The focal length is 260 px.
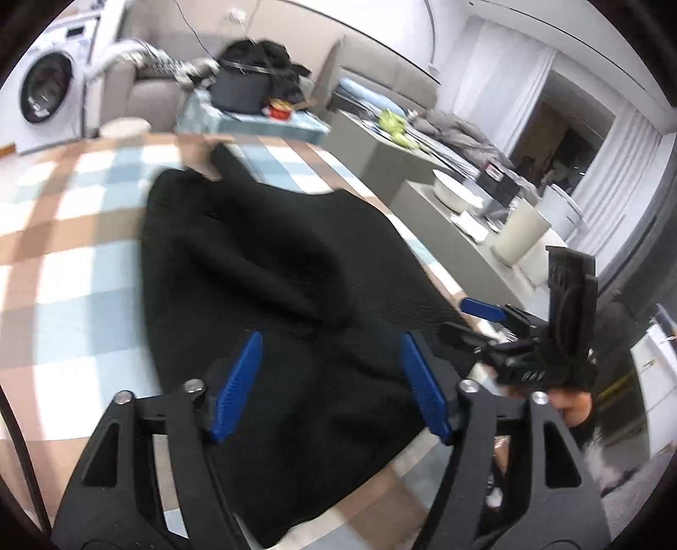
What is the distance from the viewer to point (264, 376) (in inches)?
7.09

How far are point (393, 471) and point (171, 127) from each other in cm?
175.2

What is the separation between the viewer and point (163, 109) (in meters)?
1.075

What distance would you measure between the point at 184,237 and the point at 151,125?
149.9 centimetres

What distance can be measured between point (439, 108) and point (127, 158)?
410.3 cm

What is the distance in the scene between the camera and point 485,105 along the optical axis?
2596 millimetres

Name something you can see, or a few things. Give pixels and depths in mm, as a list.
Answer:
- garment [275,262]: 247 mm

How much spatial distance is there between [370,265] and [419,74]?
3.691 meters

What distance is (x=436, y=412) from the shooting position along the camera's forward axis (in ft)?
0.223

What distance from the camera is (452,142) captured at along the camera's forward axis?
229.0 centimetres

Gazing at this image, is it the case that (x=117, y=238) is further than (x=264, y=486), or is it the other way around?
(x=117, y=238)

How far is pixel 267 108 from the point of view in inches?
39.63

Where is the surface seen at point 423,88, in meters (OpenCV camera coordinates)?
(1.307, -2.500, 2.852)

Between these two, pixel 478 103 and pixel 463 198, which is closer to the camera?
pixel 463 198

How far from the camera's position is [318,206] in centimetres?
36.7

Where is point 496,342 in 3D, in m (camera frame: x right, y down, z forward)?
(0.129, 0.059, 0.167)

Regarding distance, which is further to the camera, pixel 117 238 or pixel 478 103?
pixel 478 103

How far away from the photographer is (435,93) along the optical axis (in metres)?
2.990
